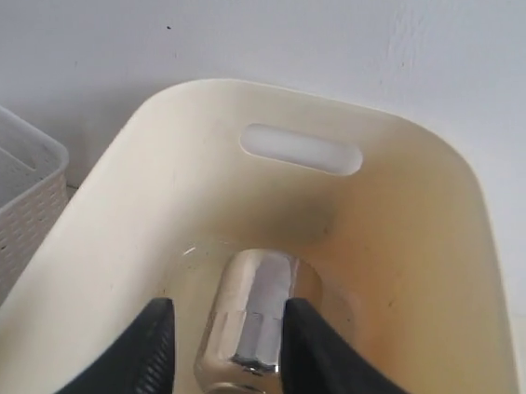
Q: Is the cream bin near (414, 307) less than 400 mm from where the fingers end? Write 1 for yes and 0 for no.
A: 1
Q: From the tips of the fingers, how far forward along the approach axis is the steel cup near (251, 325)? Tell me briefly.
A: About 112 mm.
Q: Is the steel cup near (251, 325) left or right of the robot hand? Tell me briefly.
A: Easy: right.
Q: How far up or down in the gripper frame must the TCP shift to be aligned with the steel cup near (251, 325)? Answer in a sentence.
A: The up/down offset of the steel cup near (251, 325) from the tool axis, in the gripper's own frame, is 77 mm down.
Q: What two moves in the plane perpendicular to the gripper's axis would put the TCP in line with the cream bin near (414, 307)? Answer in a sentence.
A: You'd move 103 mm to the right and 67 mm down.
